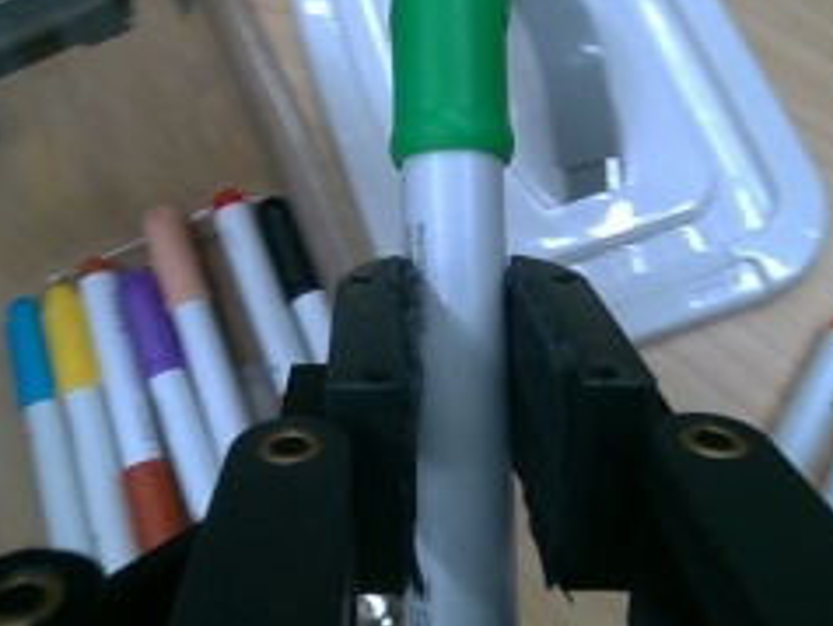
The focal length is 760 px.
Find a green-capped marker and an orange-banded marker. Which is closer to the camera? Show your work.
Green-capped marker: at (449, 5), depth: about 11.9 cm
Orange-banded marker: at (152, 484), depth: about 26.7 cm
Compare the depths: 11.9 < 26.7
Answer: green-capped marker
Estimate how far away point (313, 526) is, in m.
0.060
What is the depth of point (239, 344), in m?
0.302
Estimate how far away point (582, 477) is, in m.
0.075
